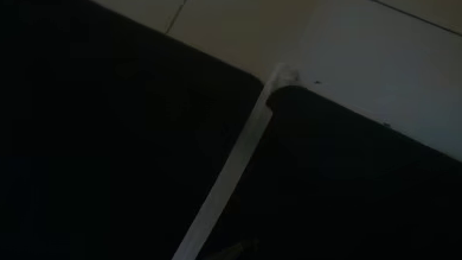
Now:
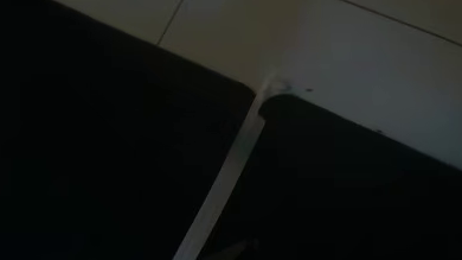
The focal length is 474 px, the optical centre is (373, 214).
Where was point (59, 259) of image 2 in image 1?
[64, 246]
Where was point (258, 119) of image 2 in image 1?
[266, 110]
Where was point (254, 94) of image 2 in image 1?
[262, 85]
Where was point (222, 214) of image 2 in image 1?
[227, 205]
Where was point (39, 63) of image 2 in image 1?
[47, 50]
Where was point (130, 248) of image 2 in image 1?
[136, 237]
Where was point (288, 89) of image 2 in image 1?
[296, 81]
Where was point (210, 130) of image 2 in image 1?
[217, 120]
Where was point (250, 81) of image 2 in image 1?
[259, 72]
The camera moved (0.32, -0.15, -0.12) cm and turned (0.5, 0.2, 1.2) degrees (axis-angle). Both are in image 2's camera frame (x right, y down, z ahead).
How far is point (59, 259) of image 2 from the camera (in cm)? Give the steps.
In image 1: (64, 246)
Lens distortion: small
With the camera's turn undone = (64, 246) rotated by (-0.5, -0.2, -1.2) degrees = (62, 257)
Disparity in x = 62 - 59 = 3 px, too small to triangulate
Depth by eye: about 35.7 cm
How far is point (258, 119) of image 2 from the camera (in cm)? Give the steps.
In image 1: (266, 110)
Lens distortion: small
With the camera's turn undone = (266, 110) rotated by (-0.5, -0.2, -1.2) degrees = (262, 117)
Disparity in x = 262 - 258 = 4 px, too small to triangulate
Depth by eye: about 36.8 cm
